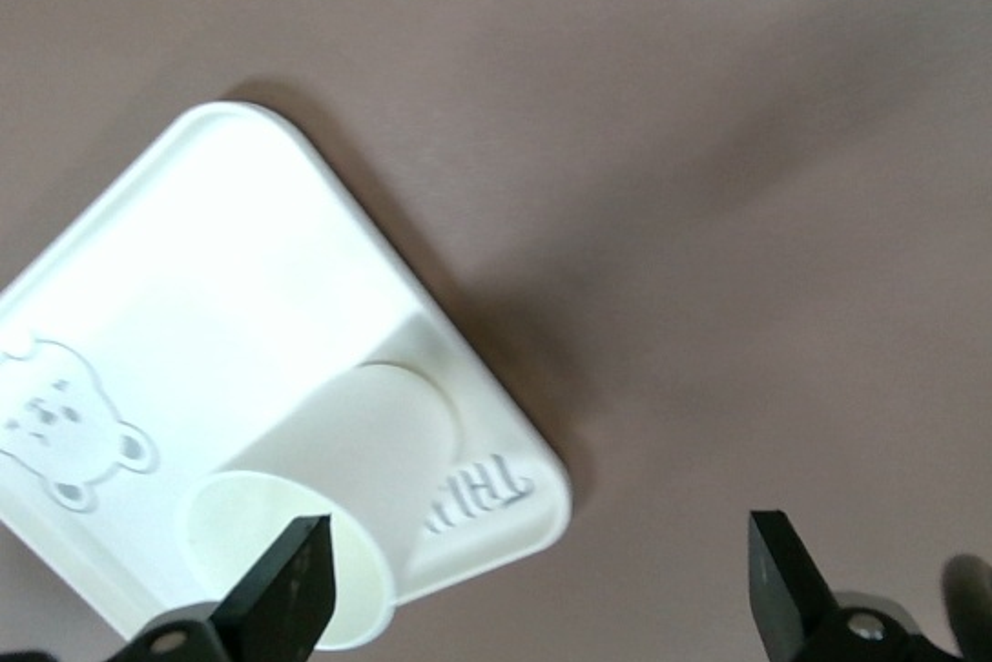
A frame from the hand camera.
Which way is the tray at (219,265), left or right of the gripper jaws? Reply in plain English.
From the hand's current position, the tray at (219,265) is to the left.
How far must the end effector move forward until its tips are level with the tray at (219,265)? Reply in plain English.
The gripper's remaining advance to be level with the tray at (219,265) is 0.136 m.
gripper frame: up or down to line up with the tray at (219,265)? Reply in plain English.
In the gripper frame, pointing straight at the tray at (219,265) requires the gripper to move up.
